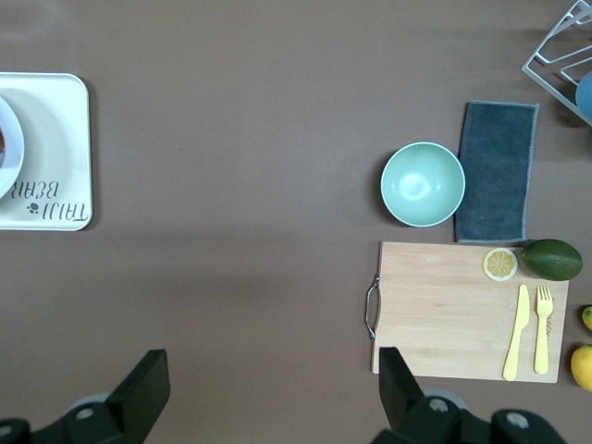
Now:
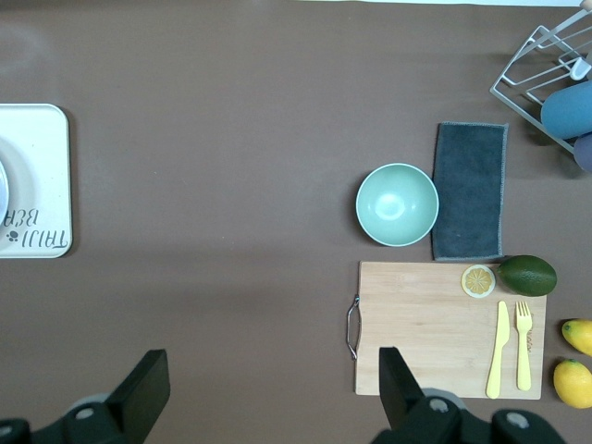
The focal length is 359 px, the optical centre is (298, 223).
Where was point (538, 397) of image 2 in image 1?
[555, 380]
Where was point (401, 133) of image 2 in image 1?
[428, 112]
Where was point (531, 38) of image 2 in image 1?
[569, 13]
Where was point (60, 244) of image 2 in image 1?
[80, 217]
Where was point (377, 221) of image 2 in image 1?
[401, 201]
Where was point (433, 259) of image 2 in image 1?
[455, 241]
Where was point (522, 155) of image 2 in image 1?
[551, 137]
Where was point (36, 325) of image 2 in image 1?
[57, 296]
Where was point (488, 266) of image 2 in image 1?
[511, 250]
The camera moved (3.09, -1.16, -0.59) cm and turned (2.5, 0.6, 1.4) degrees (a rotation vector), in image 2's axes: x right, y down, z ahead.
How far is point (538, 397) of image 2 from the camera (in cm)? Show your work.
Same point in image 1: (555, 380)
Lens distortion: small
Without the rotation = (555, 380) rotated by (-2.5, -0.6, -1.4) degrees = (558, 391)
Shift in x = 558 - 538 = 20 px
Pixels from centre = 558 - 298 = 260 px
Depth = (focal length × move right - pixels from centre × move ahead) / shift = (359 × 3.09 - 260 × (-0.59)) / 20 = (1109.31 - (-153.4)) / 20 = 1262.71 / 20 = 63.1 cm
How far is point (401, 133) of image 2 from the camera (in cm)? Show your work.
Same point in image 1: (428, 112)
Lens distortion: small
Without the rotation = (428, 112) rotated by (-2.5, -0.6, -1.4) degrees = (420, 126)
Shift in x = 420 - 401 = 19 px
Pixels from centre = 420 - 298 = 122 px
Depth = (focal length × move right - pixels from centre × move ahead) / shift = (359 × 3.09 - 122 × (-0.59)) / 19 = (1109.31 - (-71.98)) / 19 = 1181.29 / 19 = 62.2 cm
